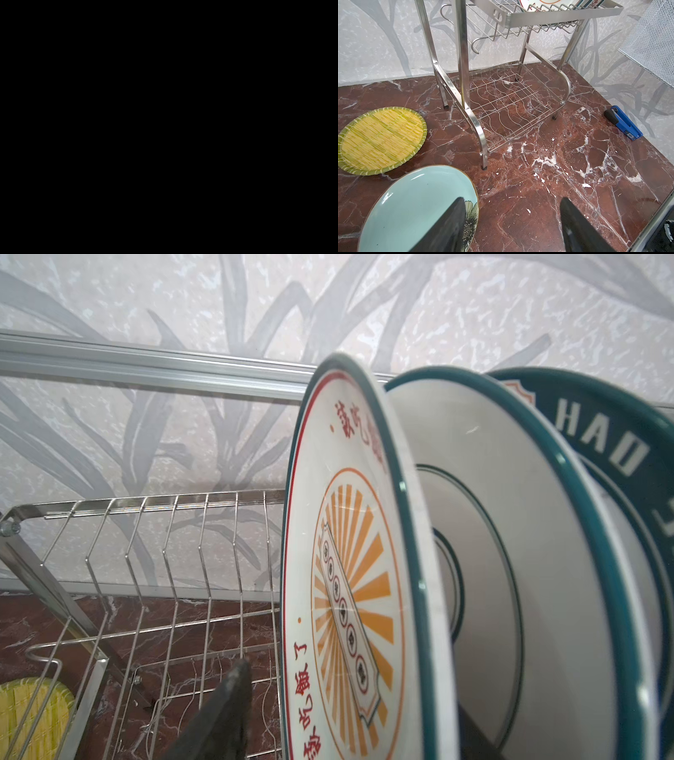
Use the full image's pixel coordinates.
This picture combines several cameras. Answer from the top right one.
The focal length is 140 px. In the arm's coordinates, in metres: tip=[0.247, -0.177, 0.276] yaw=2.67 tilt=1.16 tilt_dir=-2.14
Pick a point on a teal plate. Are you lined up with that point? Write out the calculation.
Teal plate: pixel (418, 207)
Going straight down, the gripper lands at: (486, 236)
Gap right in the picture ≈ -0.148 m
Gap up in the picture ≈ 0.046 m
Picture right, in the arm's axes = (cos(yaw), sin(yaw)) = (cos(2.67), sin(2.67)) = (-0.891, 0.454)
Picture up, in the arm's axes = (-sin(yaw), cos(yaw)) = (-0.454, -0.891)
Move = gap right × picture right + gap up × picture up = -0.148 × (-0.891, 0.454) + 0.046 × (-0.454, -0.891) = (0.111, -0.108) m
Goal = tip + move = (0.247, -0.177) + (0.111, -0.108) = (0.358, -0.285) m
Distance to move = √(0.111² + (-0.108)²) = 0.155 m
Lined up (within 0.02 m)? 0.155 ≥ 0.02, so no
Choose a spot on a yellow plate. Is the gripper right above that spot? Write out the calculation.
Yellow plate: pixel (379, 140)
Going straight down, the gripper lands at: (486, 236)
Gap right in the picture ≈ -0.288 m
Gap up in the picture ≈ 0.181 m
Picture right, in the arm's axes = (cos(yaw), sin(yaw)) = (cos(2.67), sin(2.67)) = (-0.891, 0.454)
Picture up, in the arm's axes = (-sin(yaw), cos(yaw)) = (-0.454, -0.891)
Move = gap right × picture right + gap up × picture up = -0.288 × (-0.891, 0.454) + 0.181 × (-0.454, -0.891) = (0.174, -0.292) m
Goal = tip + move = (0.247, -0.177) + (0.174, -0.292) = (0.421, -0.469) m
Distance to move = √(0.174² + (-0.292)²) = 0.340 m
Lined up (within 0.02 m)? 0.340 ≥ 0.02, so no
